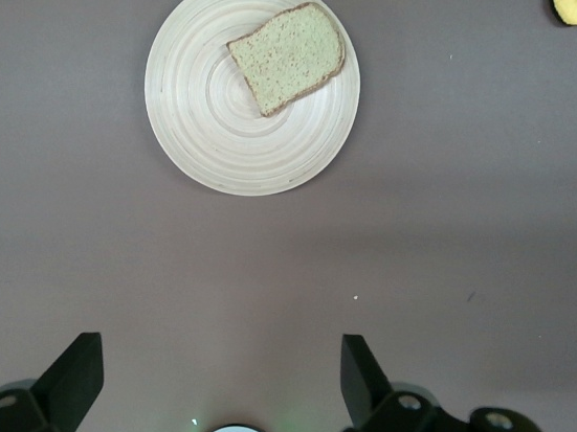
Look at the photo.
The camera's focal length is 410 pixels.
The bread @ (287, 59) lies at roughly 22 in from the camera.
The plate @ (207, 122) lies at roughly 24 in from the camera.
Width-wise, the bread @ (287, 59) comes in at 6 in.
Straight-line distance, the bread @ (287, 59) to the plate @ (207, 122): 6 in.
